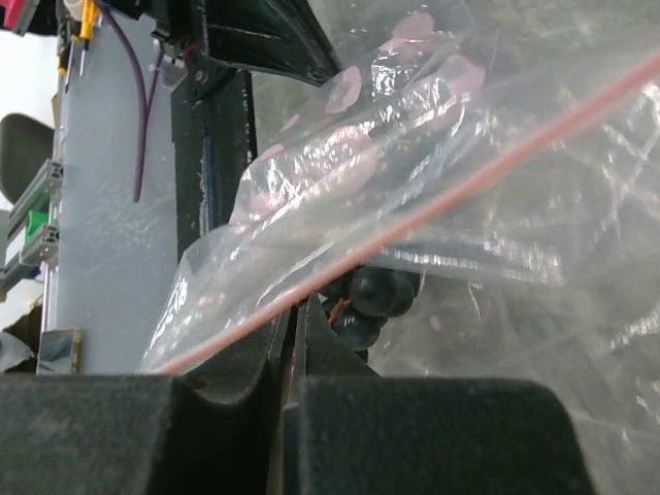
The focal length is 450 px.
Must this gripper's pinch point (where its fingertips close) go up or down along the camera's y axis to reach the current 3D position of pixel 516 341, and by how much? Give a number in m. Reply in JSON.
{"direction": "down", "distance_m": 0.027}

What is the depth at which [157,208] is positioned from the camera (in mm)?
486

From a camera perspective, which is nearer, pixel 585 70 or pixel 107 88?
pixel 585 70

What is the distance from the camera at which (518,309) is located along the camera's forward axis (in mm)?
216

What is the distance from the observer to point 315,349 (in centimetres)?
9.4

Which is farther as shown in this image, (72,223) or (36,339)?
(36,339)

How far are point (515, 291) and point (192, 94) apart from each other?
377 mm

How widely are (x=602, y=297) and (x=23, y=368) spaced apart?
1169 millimetres

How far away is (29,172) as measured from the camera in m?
1.309

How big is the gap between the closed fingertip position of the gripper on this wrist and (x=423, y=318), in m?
0.120

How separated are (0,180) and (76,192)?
815mm

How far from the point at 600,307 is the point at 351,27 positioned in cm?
24.5

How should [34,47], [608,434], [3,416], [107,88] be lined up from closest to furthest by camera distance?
1. [3,416]
2. [608,434]
3. [107,88]
4. [34,47]

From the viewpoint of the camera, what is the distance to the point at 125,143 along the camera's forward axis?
580mm

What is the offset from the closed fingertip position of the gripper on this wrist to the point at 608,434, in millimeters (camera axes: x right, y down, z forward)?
(125, 58, 36)

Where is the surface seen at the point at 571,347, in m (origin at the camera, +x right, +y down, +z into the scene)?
(0.106, 0.043, 0.199)

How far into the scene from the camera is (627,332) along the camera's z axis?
7.30 inches

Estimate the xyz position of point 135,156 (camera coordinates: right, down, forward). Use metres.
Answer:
(-0.243, -0.114, 0.548)

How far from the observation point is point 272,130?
365 millimetres

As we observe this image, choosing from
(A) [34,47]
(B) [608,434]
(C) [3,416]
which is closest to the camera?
(C) [3,416]

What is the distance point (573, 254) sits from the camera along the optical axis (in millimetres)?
203

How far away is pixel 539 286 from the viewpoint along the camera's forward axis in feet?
0.691

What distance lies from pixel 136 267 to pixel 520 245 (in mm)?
420

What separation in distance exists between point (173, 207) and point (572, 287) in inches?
14.85

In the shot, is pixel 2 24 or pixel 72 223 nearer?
pixel 72 223

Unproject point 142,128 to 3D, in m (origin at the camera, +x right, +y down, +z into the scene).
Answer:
(-0.227, -0.144, 0.532)

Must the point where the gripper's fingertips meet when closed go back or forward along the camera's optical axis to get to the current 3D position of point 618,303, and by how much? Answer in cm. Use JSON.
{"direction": "forward", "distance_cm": 4.0}
